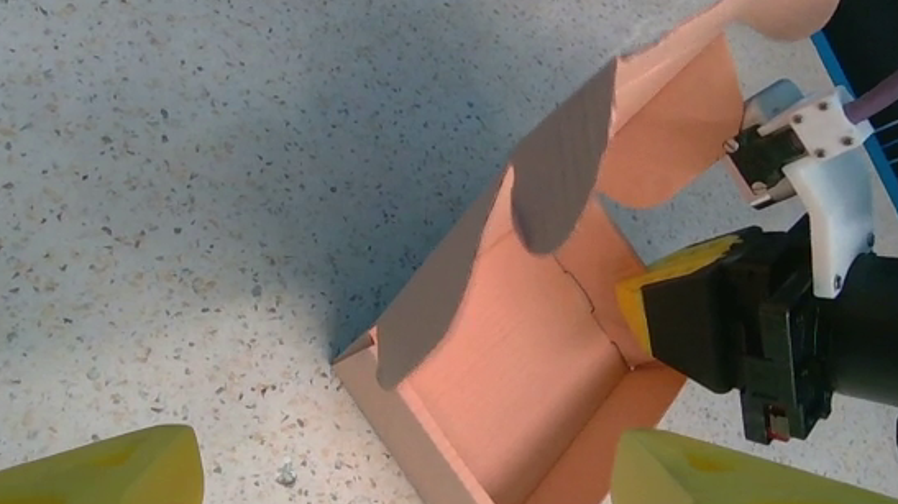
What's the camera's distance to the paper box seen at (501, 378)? 29.9 cm
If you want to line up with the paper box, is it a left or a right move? right
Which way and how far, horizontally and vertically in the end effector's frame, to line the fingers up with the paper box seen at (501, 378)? 4.4 cm right and 12.7 cm down
